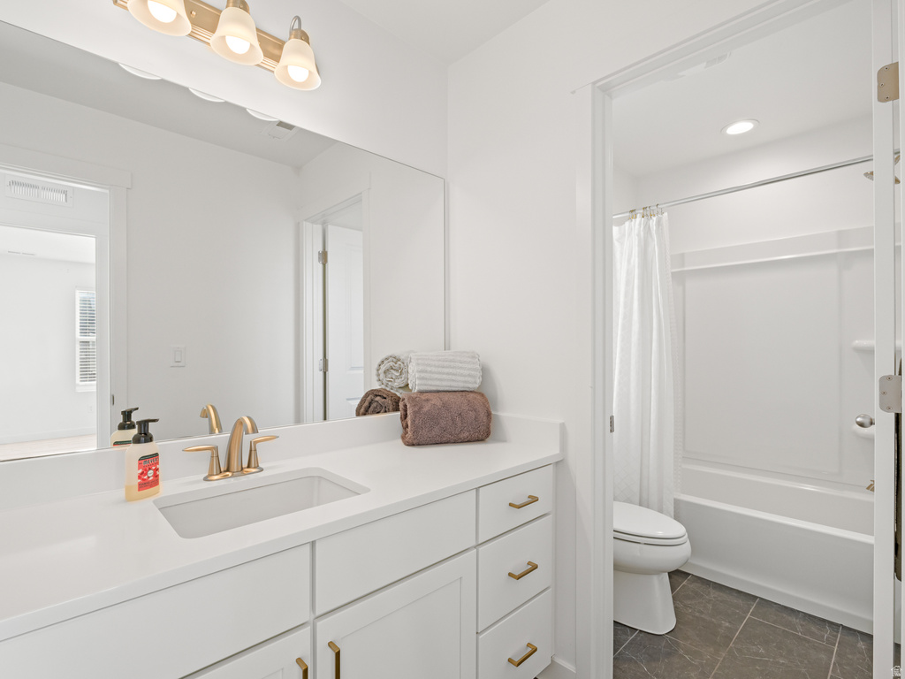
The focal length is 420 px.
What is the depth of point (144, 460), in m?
0.965
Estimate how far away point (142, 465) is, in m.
0.965
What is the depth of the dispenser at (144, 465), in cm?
99.5
